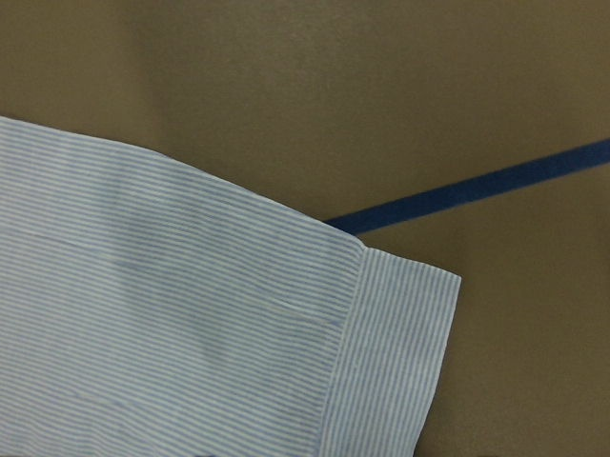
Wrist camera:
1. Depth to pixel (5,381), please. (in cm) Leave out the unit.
21.0
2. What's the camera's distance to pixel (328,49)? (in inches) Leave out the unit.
7.7
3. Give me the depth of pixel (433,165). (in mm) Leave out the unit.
192
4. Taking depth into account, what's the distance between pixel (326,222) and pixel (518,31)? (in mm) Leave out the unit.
115
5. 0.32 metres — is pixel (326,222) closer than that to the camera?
yes
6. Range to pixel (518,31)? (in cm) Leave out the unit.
18.8
